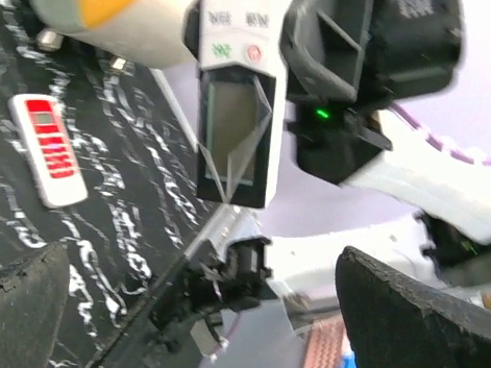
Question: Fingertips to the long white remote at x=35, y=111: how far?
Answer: The fingertips are 43 cm from the long white remote at x=35, y=111.

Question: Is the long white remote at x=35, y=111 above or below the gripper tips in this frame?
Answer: In the frame, the long white remote at x=35, y=111 is above the gripper tips.

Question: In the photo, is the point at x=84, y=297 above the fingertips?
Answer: No.

